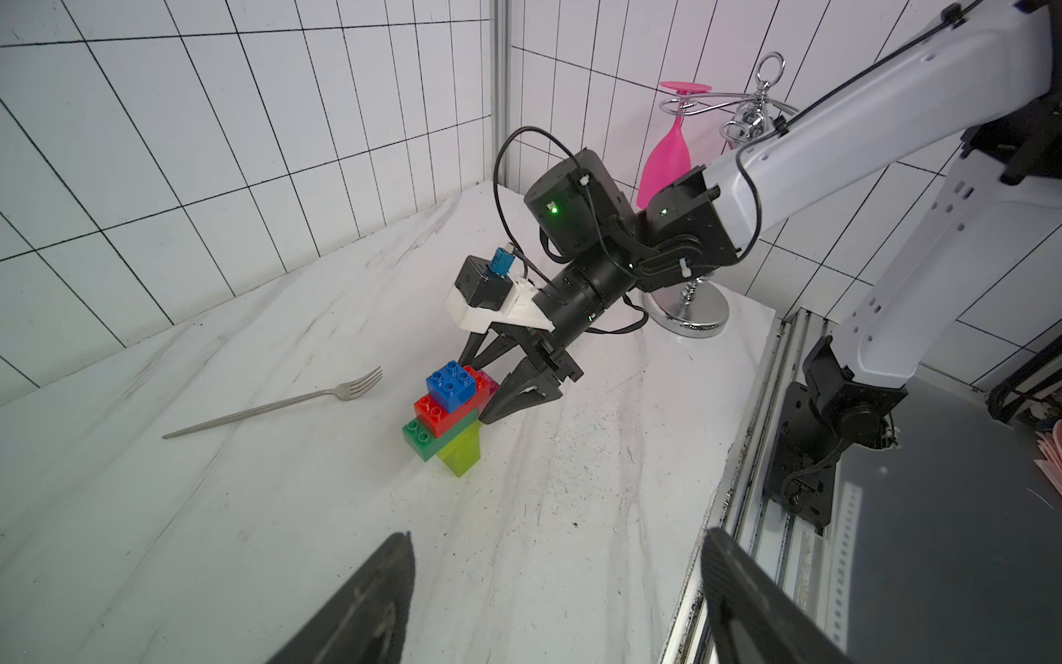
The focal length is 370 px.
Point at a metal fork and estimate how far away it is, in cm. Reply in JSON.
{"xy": [348, 390], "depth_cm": 45.1}
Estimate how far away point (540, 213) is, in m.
0.31
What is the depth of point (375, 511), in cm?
36.7
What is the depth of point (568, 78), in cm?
72.8
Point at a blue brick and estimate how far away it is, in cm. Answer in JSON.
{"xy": [451, 383], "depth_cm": 33.6}
